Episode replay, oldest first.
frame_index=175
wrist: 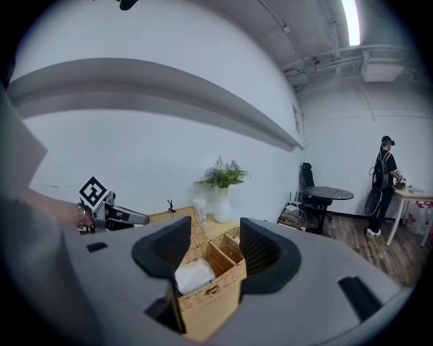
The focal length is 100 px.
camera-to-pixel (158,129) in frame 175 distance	17.1in
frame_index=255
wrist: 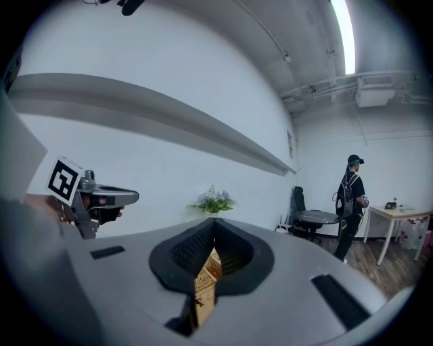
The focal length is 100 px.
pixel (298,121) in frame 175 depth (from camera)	64.2in
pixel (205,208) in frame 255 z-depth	19.6in
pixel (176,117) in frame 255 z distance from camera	21.7in
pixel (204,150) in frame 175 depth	23.3in
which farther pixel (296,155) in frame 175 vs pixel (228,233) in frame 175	Pixel (296,155) in frame 175
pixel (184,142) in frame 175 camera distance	20.4in
